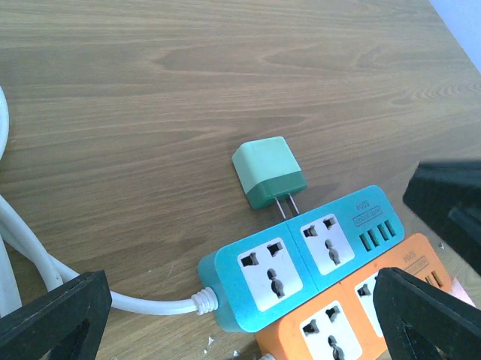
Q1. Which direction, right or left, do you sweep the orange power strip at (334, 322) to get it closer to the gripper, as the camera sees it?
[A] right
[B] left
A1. B

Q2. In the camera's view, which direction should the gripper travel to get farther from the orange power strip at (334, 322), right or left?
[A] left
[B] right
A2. A

